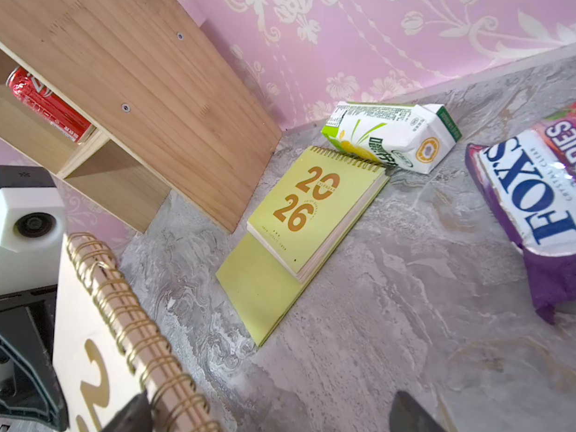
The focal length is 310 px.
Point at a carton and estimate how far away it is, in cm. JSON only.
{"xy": [395, 137], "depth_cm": 28.0}
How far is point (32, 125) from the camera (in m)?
0.625
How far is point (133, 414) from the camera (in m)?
0.086
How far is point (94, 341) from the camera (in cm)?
12.7
